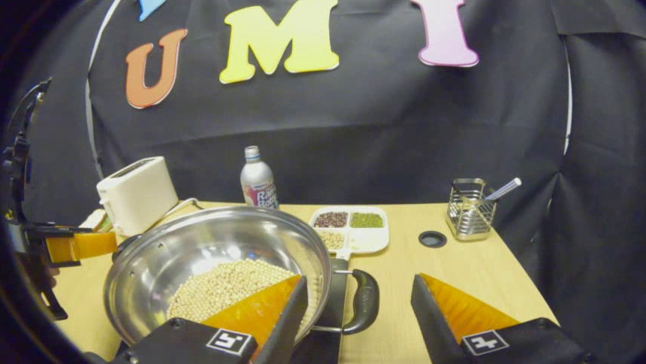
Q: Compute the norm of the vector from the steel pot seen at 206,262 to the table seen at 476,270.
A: 41.4 cm
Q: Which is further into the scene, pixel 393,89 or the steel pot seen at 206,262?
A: Pixel 393,89
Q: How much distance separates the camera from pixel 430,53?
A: 51.2 cm
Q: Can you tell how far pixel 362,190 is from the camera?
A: 69.8 cm
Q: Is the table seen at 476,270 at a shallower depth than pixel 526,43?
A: Yep
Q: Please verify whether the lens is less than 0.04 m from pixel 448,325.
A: Nope
